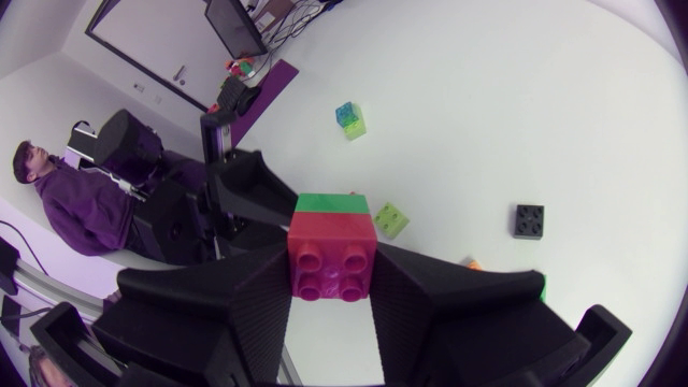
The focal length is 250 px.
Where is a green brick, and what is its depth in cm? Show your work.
Pixel: (390, 220)
Edges: (379, 211), (400, 230)
Span in the image = √((400 - 379)² + (230 - 211)²) = 28 px
Real span ≈ 3.4 cm
Distance = focal length × real span / span in the image = 250 × 3.4 / 28 = 30.4 cm
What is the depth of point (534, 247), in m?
0.179
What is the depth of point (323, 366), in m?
0.261
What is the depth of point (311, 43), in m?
0.730
